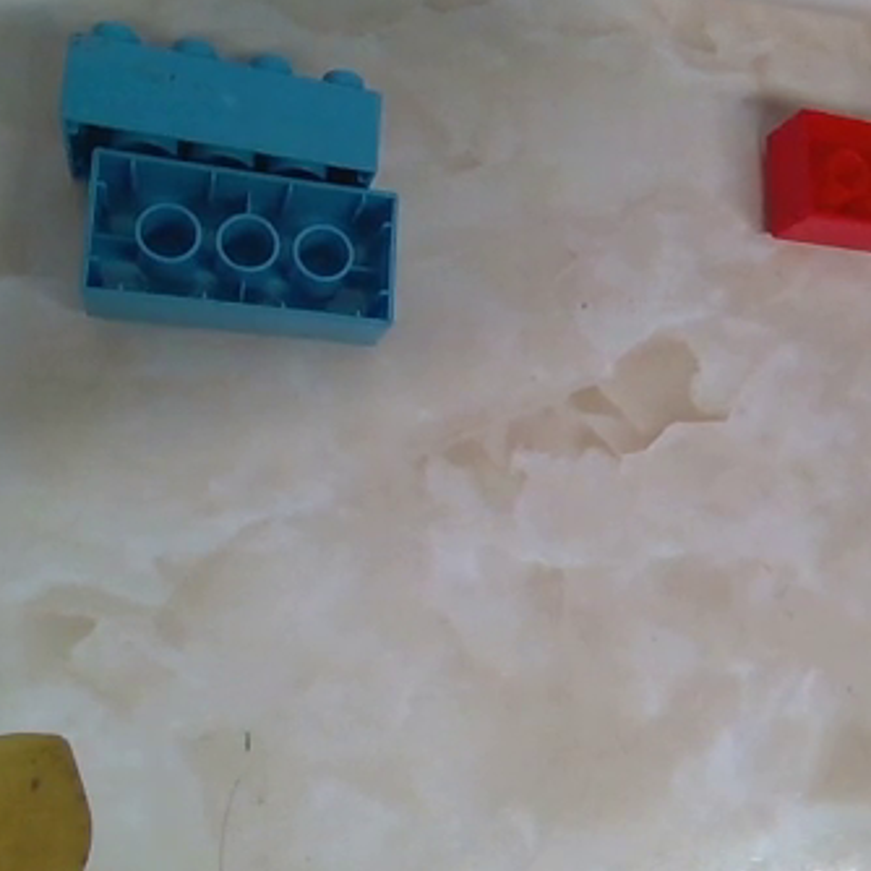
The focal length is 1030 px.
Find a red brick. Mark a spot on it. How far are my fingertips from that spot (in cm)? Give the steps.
Where the fingertips would meet: at (596, 795), depth ≈ 9.4 cm
Red brick: at (856, 181), depth ≈ 28.8 cm
Ahead = object depth - fingertip depth = 28.8 - 9.4 = 19.4 cm
Right of the fingertips ≈ 7.5 cm
Down from the fingertips ≈ -10.2 cm
Straight-line distance = √(ahead² + right² + down²) = √(19.4² + 7.5² + (-10.2)²) = 23.2 cm
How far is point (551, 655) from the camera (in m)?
0.253
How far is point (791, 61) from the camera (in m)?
0.314
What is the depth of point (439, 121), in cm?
26.6
